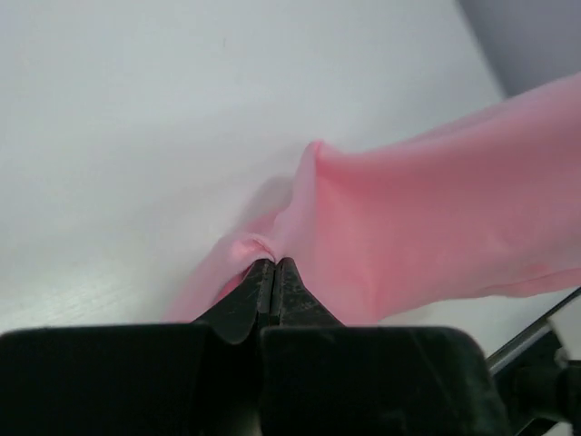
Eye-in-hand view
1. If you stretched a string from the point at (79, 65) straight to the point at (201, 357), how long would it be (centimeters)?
approximately 42.8 cm
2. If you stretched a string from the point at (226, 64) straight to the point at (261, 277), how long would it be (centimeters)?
approximately 38.2 cm
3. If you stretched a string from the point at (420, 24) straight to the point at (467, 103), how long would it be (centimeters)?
approximately 14.8 cm
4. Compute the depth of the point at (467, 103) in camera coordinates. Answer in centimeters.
approximately 56.8 cm
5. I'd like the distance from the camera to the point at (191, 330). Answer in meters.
approximately 0.039 m
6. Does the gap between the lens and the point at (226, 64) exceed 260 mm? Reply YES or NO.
YES
